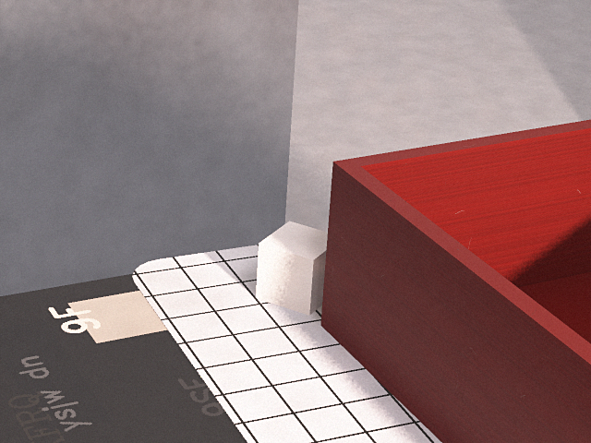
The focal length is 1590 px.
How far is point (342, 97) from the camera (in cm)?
335.3
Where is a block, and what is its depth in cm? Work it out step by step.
Location: (293, 268)
Endpoints: (288, 308), (294, 222)
Size in pixels = √((294 - 288)² + (308 - 222)²) = 86 px
Real size ≈ 3.8 cm
Depth = focal length × real size / size in pixels = 1590 × 3.8 / 86 = 70.3 cm
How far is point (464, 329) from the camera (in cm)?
56.4
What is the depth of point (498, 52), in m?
3.667
